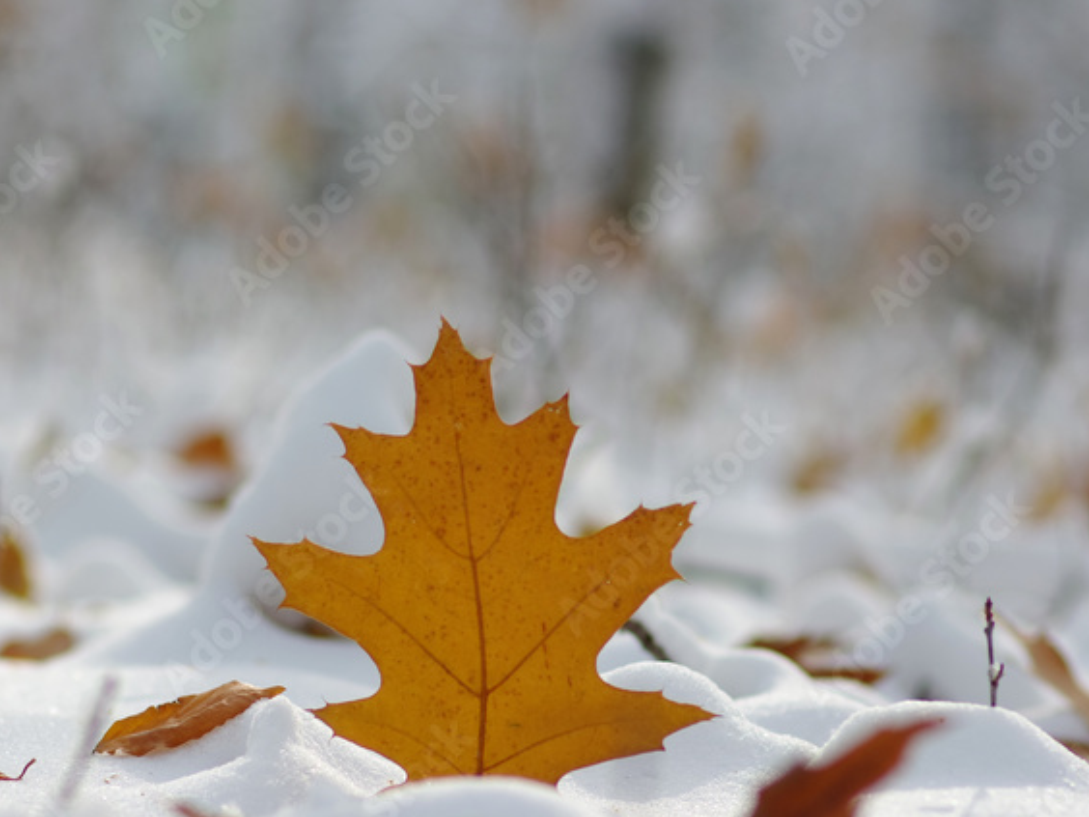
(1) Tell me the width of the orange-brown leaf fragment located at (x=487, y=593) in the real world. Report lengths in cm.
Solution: 9.9 cm wide.
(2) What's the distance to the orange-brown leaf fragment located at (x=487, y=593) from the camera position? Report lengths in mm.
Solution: It's about 430 mm away.
